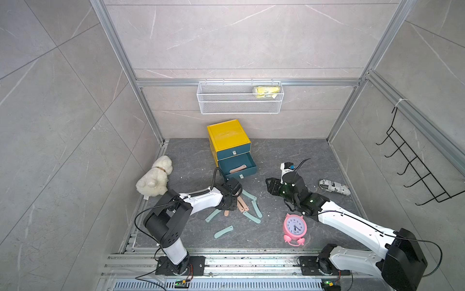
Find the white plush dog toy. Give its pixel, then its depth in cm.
(153, 183), 86.9 cm
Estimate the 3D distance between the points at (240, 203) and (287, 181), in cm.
39.2
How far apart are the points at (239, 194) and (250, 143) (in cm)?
27.8
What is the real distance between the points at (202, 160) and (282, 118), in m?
0.577
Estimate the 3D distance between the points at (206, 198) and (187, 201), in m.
0.084
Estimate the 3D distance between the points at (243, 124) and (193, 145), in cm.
37.3
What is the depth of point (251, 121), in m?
1.164
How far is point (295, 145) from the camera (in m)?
1.201
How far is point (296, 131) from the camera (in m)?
1.212
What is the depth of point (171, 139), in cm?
124.7
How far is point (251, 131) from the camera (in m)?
1.234
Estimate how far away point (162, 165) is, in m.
0.981
